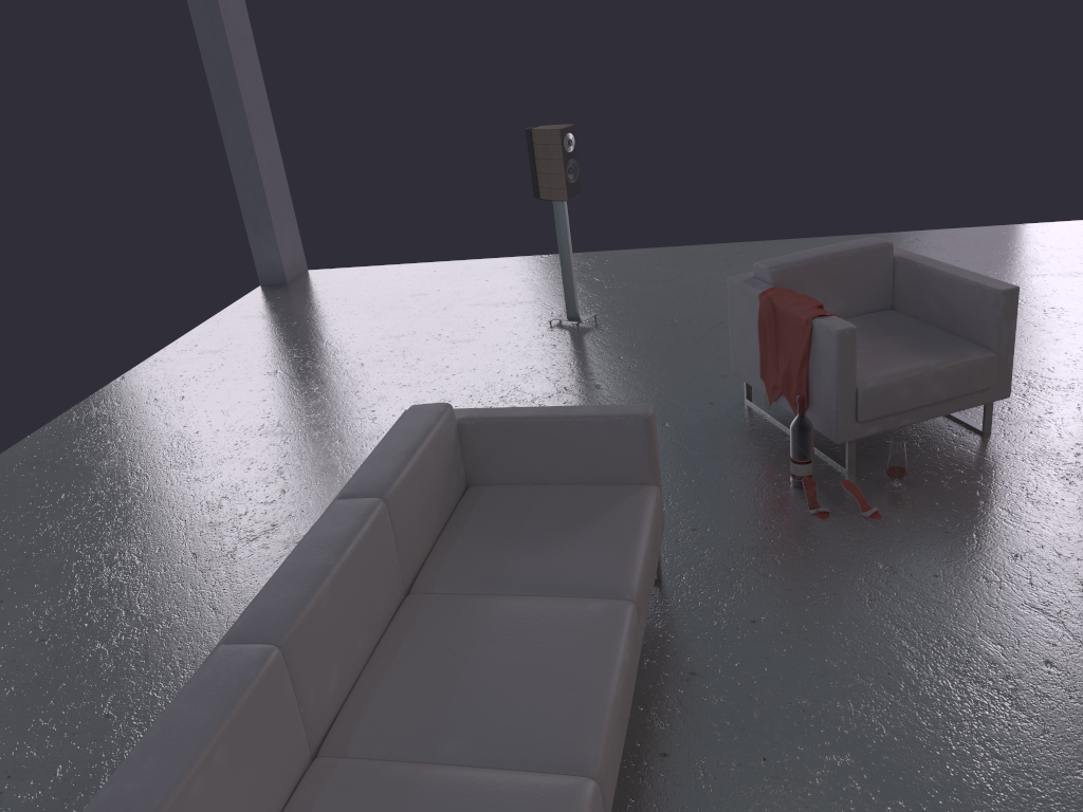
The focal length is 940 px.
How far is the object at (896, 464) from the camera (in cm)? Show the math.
Edge pixels: (896, 438), (896, 490)
Actual size ≈ 22.5 cm
Apparent size = 490 - 438 = 52 px
Depth = focal length × actual size / apparent size = 940 × 22.5 / 52 = 406.7 cm
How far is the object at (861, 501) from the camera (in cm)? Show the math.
Edge pixels: (842, 480), (878, 520)
Actual size ≈ 23.0 cm
Apparent size = √((878 - 842)² + (520 - 480)²) = 54 px
Depth = focal length × actual size / apparent size = 940 × 23.0 / 54 = 400.4 cm
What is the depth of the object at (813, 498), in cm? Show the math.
Edge pixels: (804, 477), (823, 519)
Actual size ≈ 20.3 cm
Apparent size = √((823 - 804)² + (519 - 477)²) = 46 px
Depth = focal length × actual size / apparent size = 940 × 20.3 / 46 = 414.8 cm
